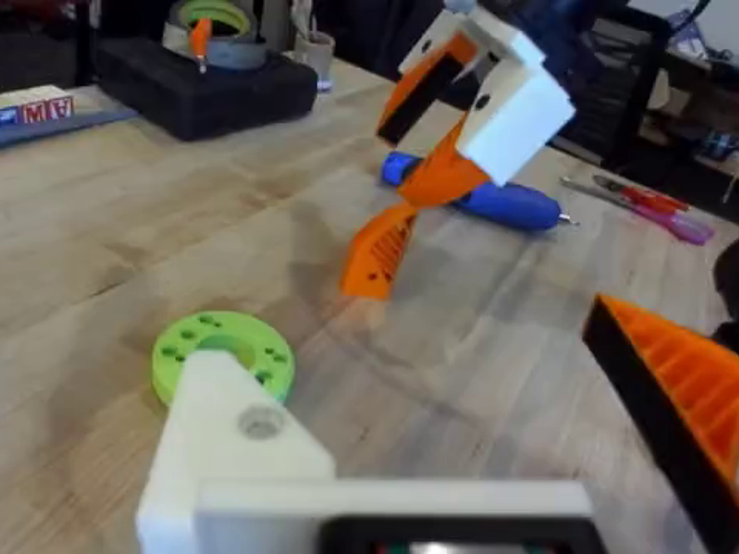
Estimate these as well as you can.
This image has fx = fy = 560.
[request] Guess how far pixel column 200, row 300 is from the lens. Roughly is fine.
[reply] Roughly 0.41 m.
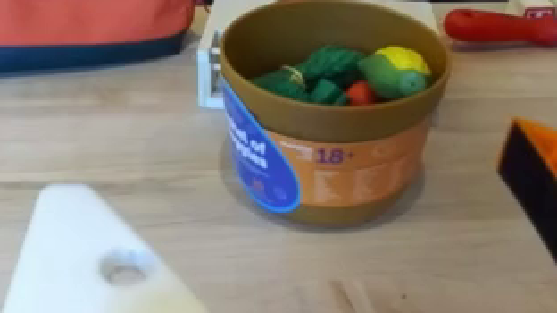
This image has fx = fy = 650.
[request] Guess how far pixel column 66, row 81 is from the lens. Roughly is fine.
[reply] Roughly 0.54 m.
